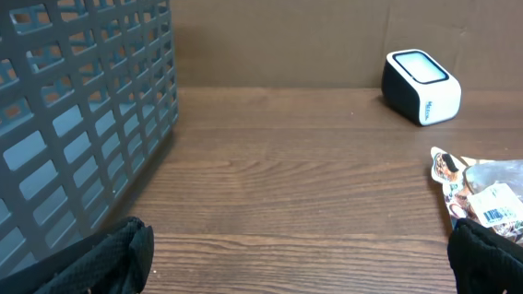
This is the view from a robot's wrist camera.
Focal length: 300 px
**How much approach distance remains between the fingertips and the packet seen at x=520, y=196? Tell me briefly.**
163mm.

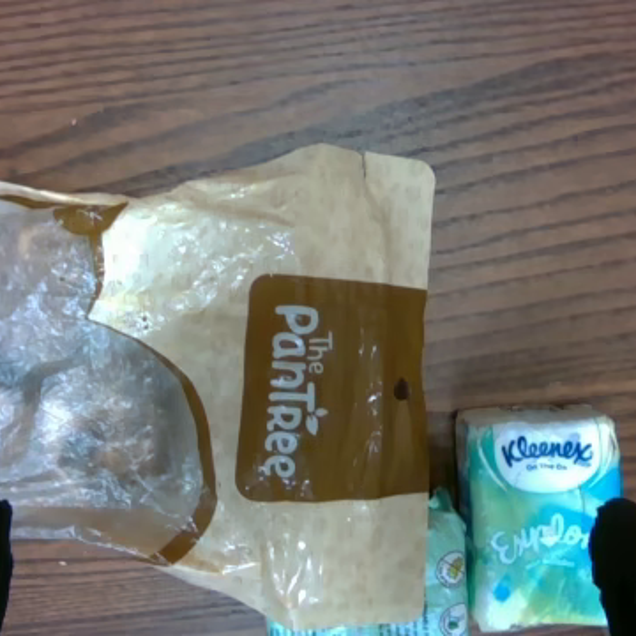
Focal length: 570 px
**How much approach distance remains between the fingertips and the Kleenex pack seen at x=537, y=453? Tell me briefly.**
85mm.

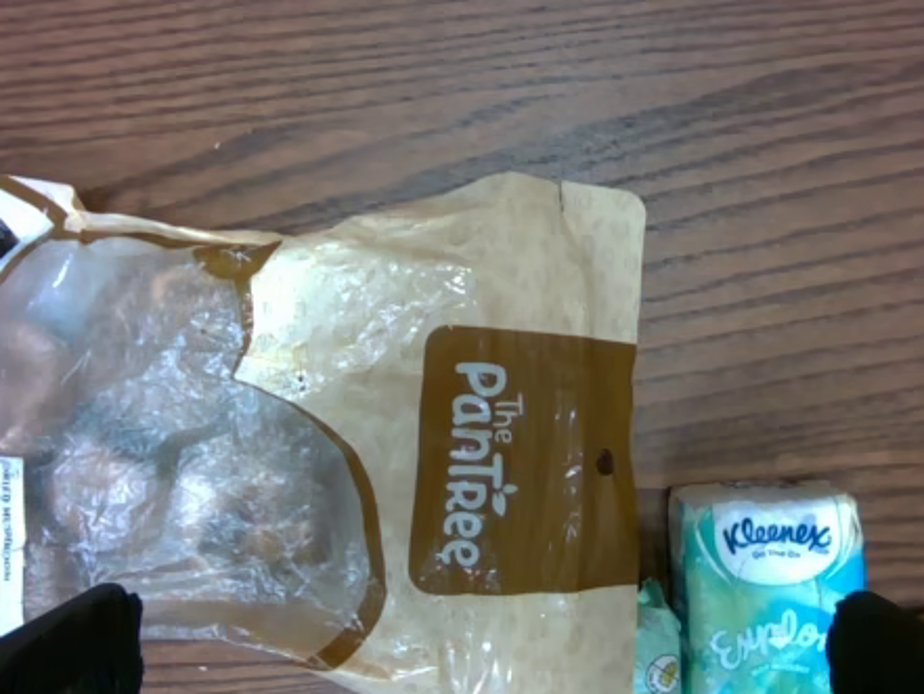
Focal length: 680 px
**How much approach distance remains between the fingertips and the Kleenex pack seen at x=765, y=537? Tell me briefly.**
86mm.

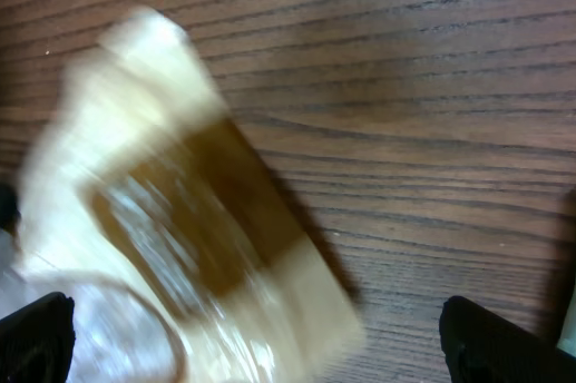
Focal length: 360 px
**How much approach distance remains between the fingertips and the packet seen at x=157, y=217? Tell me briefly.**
73mm.

